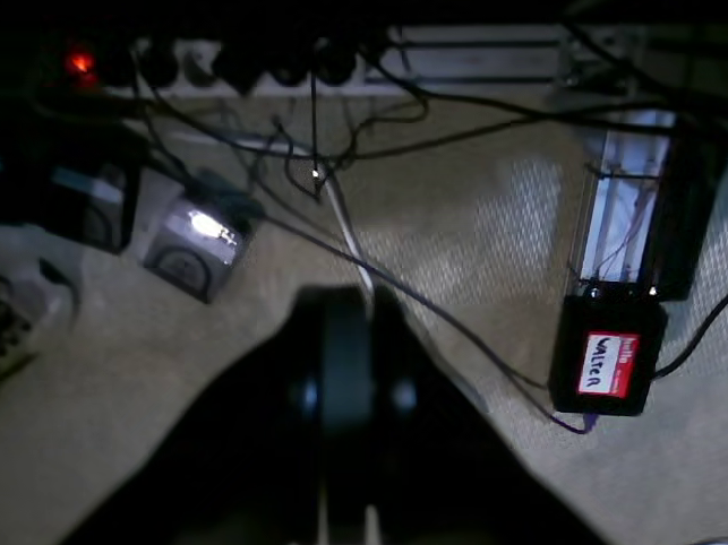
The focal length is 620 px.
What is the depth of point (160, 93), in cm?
58.1
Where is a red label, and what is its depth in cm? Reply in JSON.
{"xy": [607, 361], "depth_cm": 63.9}
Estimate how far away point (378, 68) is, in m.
0.566
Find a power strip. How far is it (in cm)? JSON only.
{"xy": [283, 62], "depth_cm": 54.2}
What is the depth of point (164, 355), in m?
0.816
